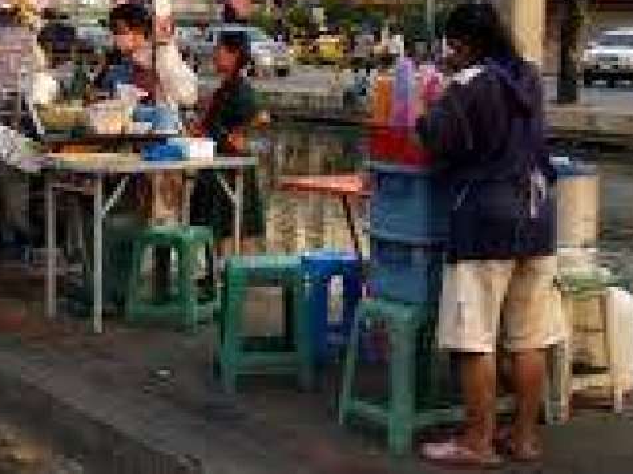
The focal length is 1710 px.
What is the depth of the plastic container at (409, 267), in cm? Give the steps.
Edge pixels: (367, 271), (441, 271)
Actual span ≈ 27.5 cm
Span in the image = 441 - 367 = 74 px
Depth = focal length * actual span / span in the image = 1710 * 27.5 / 74 = 635.5 cm
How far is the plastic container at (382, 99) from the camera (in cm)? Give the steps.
Edge pixels: (383, 72), (379, 125)
Actual span ≈ 20.3 cm
Span in the image = sqrt((383 - 379)^2 + (125 - 72)^2) = 53 px
Depth = focal length * actual span / span in the image = 1710 * 20.3 / 53 = 655.0 cm
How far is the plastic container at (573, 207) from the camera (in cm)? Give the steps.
Edge pixels: (576, 160), (580, 248)
Actual span ≈ 35.8 cm
Span in the image = sqrt((580 - 576)^2 + (248 - 160)^2) = 88 px
Depth = focal length * actual span / span in the image = 1710 * 35.8 / 88 = 695.7 cm
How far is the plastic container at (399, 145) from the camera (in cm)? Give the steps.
Edge pixels: (367, 144), (423, 148)
Actual span ≈ 21.1 cm
Span in the image = sqrt((423 - 367)^2 + (148 - 144)^2) = 56 px
Depth = focal length * actual span / span in the image = 1710 * 21.1 / 56 = 644.3 cm
